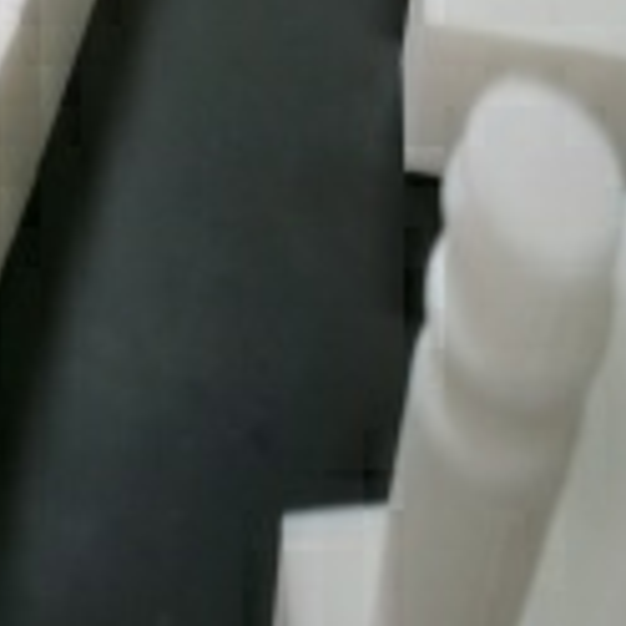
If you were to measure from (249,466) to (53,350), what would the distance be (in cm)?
5.3

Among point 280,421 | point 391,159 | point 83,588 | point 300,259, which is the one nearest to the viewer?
point 83,588

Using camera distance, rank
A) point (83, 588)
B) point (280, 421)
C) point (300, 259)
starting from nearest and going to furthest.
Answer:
point (83, 588), point (280, 421), point (300, 259)

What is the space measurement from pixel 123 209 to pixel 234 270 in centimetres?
3.3

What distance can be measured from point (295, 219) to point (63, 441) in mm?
74

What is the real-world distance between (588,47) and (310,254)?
83 mm

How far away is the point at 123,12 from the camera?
10.07 inches

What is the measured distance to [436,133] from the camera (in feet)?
0.78

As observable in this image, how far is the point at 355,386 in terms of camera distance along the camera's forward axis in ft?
0.68

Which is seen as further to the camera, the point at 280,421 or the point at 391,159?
the point at 391,159

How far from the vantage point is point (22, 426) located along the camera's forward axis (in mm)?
189

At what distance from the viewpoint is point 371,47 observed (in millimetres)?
264

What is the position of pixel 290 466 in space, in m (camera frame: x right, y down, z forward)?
(-0.006, 0.021, 0.194)

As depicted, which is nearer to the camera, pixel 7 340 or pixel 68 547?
pixel 68 547

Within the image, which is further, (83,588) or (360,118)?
(360,118)

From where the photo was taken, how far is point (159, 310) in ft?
0.68

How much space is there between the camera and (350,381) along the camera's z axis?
8.13 inches

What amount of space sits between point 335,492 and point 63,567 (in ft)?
0.21

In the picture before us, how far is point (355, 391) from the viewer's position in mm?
205

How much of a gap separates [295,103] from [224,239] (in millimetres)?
42

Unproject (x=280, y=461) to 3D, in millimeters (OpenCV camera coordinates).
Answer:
(-8, 20, 194)

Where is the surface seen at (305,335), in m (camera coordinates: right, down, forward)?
(-0.002, 0.003, 0.210)

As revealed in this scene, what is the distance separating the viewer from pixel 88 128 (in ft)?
0.76
